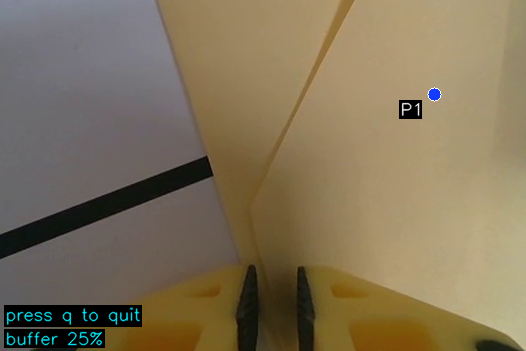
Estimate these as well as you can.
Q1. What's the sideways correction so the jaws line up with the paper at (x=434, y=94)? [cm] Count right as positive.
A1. 3.3

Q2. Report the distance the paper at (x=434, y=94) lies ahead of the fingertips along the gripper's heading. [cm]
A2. 2.6

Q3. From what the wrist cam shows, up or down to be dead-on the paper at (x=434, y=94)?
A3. up

